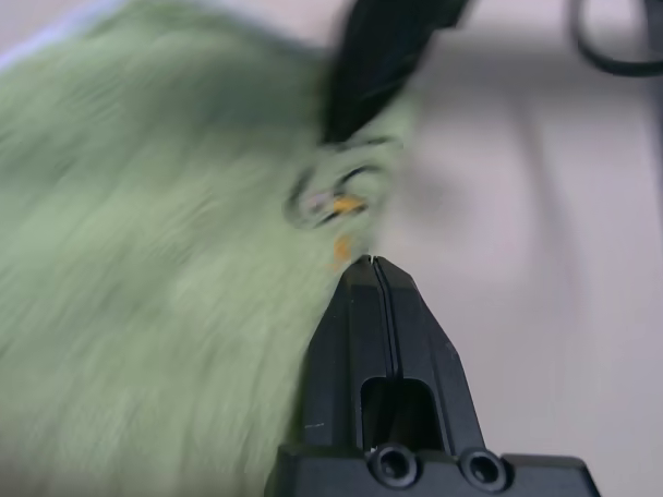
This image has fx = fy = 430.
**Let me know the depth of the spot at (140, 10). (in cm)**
23.6 cm.

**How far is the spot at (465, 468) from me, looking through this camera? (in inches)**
3.1 in.

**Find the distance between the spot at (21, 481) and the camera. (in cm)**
12.2 cm.

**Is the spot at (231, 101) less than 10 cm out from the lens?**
Nope.

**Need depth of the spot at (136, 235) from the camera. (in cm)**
16.8 cm.

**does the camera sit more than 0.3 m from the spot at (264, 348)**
Nope.

